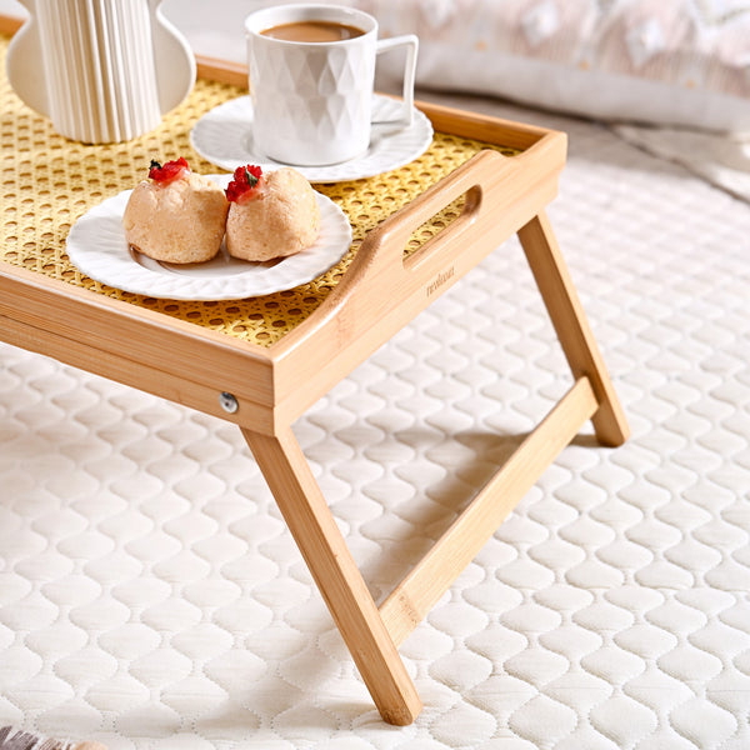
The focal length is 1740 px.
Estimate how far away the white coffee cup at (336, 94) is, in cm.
107.4
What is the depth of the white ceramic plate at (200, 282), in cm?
98.3
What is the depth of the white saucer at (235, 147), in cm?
110.9
